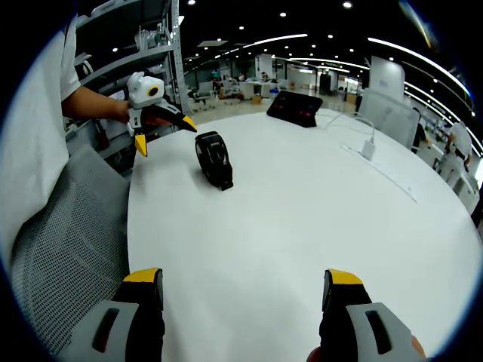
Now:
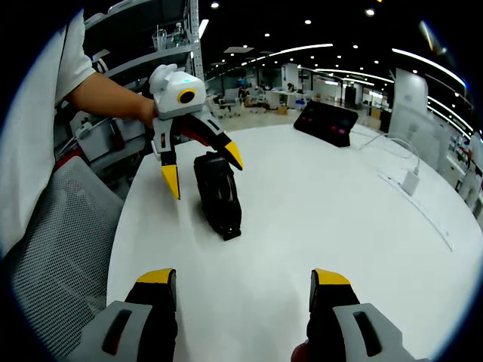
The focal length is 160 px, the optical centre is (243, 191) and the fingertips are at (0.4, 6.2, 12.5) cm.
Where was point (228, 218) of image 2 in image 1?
[224, 173]
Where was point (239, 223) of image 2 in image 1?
[231, 178]
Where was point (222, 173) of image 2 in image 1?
[218, 142]
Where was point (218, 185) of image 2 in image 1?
[218, 150]
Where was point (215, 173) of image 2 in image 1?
[212, 143]
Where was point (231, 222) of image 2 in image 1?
[225, 177]
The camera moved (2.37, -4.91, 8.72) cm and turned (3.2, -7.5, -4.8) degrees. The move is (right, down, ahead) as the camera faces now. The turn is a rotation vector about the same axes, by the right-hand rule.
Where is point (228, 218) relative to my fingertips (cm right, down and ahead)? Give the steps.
In image 1: (224, 173)
Lens distortion: small
Without the rotation = (224, 173) rotated by (-3.2, 7.5, 4.8) degrees = (246, 181)
Disparity in y = 181 - 218 = -37 px
Pixels from centre = 181 - 191 = -10 px
Depth = (focal length * move down - pixels from centre * move ahead) / disparity = (160 * (-4.91) - (-10) * 8.72) / (-37) = (-785.6 - (-87.2)) / (-37) = -698.4 / (-37) = 18.9 cm
Right of the camera ≈ -1.9 cm
Down from the camera ≈ 3.3 cm
From the fingertips = (right, down, depth) - fingertips = (-1.9, 3.3, 18.9) - (0.4, 6.2, 12.5) = (-2.3, -2.9, 6.4) cm
If I closed now, would that point be between the fingertips? no
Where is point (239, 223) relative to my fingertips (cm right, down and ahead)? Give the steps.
In image 1: (231, 178)
Lens distortion: small
Without the rotation = (231, 178) rotated by (-3.2, 7.5, 4.8) degrees = (253, 187)
Disparity in y = 187 - 223 = -36 px
Pixels from centre = 187 - 191 = -4 px
Depth = (focal length * move down - pixels from centre * move ahead) / disparity = (160 * (-4.91) - (-4) * 8.72) / (-36) = (-785.6 - (-34.88)) / (-36) = -750.72 / (-36) = 20.9 cm
Right of the camera = (x - centre x) * depth / focal length = (239 - 243) * 20.9 / 160 = -0.5 cm
Down from the camera = (y - centre y) * depth / focal length = (223 - 191) * 20.9 / 160 = 4.2 cm
From the fingertips = (right, down, depth) - fingertips = (-0.5, 4.2, 20.9) - (0.4, 6.2, 12.5) = (-0.9, -2.0, 8.4) cm
If I closed now, would that point be between the fingertips? no
